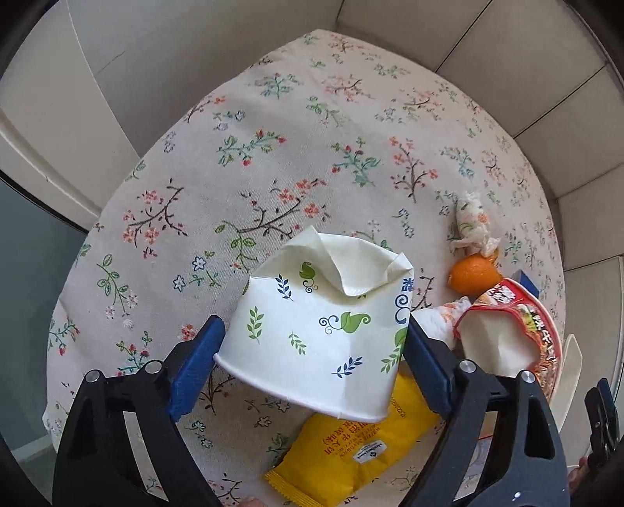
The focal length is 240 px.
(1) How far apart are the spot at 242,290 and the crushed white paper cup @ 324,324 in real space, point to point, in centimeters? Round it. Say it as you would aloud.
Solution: Seven centimetres
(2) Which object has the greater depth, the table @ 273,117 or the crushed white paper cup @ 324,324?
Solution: The table
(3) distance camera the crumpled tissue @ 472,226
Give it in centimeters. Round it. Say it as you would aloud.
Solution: Sixteen centimetres
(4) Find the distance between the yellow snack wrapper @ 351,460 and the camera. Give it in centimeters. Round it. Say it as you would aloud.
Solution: Twelve centimetres
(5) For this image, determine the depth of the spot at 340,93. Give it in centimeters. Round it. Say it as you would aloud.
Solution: Twenty centimetres
